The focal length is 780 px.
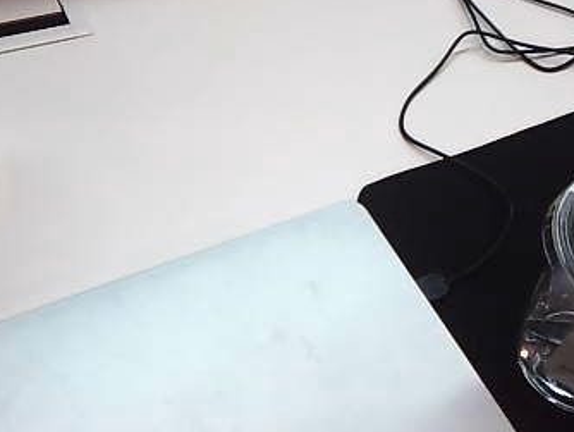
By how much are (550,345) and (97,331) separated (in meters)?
0.219

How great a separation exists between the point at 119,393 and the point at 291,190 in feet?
0.544

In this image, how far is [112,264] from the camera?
1.413 feet

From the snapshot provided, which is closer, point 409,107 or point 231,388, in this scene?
point 231,388

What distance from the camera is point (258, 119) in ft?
1.665

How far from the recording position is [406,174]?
485 mm

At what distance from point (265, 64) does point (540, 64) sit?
0.204 metres

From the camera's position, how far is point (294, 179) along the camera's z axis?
1.574 feet

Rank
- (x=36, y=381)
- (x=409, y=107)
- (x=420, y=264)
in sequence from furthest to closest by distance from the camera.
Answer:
(x=409, y=107) > (x=420, y=264) > (x=36, y=381)

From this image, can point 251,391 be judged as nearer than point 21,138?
Yes

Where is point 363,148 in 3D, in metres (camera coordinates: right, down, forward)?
(0.049, -0.043, 0.501)

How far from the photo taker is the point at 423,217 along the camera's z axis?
465 mm

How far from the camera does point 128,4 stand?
1.849ft

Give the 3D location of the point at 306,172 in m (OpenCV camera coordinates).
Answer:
(0.012, -0.027, 0.484)

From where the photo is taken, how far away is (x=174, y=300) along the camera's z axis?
1.312ft

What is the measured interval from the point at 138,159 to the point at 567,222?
25.8 centimetres

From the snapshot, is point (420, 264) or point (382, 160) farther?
point (382, 160)

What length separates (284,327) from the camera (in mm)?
397

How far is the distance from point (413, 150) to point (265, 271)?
5.79 inches

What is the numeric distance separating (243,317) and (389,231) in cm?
10.9

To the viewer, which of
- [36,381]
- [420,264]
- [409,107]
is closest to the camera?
[36,381]

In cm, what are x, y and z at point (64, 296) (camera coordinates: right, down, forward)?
(-11.7, 4.2, 41.6)

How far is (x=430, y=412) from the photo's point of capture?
378 mm
